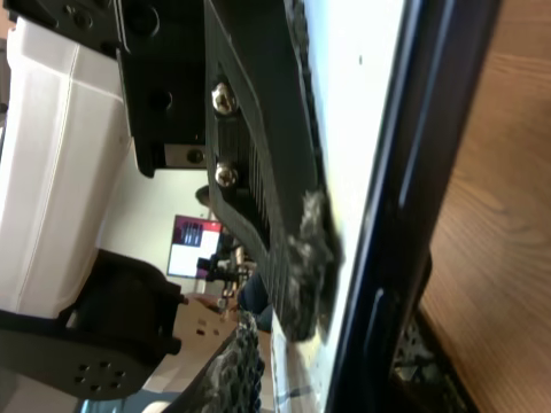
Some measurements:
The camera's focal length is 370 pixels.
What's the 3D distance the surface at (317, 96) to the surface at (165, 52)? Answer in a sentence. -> The distance is about 0.06 m.
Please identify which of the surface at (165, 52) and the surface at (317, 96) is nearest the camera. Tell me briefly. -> Going with the surface at (317, 96).
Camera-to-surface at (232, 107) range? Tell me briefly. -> 0.09 m.
